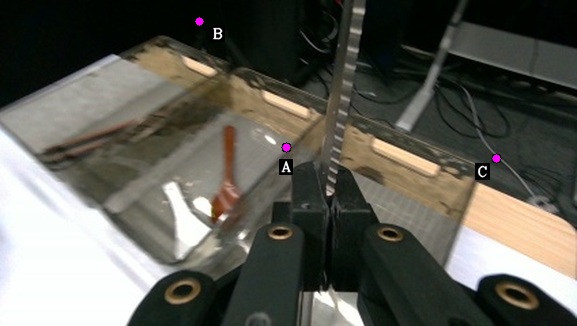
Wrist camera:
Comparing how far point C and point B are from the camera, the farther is point C.
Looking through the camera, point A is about 43 centimetres away.
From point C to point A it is 129 centimetres.
